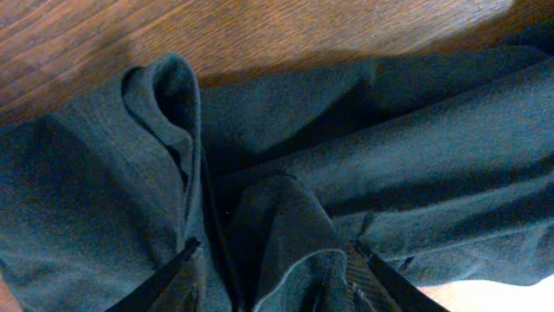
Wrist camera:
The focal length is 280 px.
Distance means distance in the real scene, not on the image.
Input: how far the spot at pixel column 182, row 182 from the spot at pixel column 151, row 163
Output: Roughly 1.5 centimeters
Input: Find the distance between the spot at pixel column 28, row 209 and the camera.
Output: Roughly 11.0 centimeters
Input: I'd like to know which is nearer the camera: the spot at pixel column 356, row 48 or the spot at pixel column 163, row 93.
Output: The spot at pixel column 163, row 93
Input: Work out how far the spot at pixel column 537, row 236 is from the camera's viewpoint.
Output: Roughly 12.6 centimeters
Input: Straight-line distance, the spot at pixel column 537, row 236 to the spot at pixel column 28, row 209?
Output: Roughly 21.8 centimeters
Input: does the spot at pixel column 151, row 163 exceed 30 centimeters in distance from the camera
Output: No
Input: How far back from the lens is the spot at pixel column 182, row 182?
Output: Roughly 11.5 centimeters
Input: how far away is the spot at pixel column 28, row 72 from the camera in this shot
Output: Roughly 12.2 centimeters
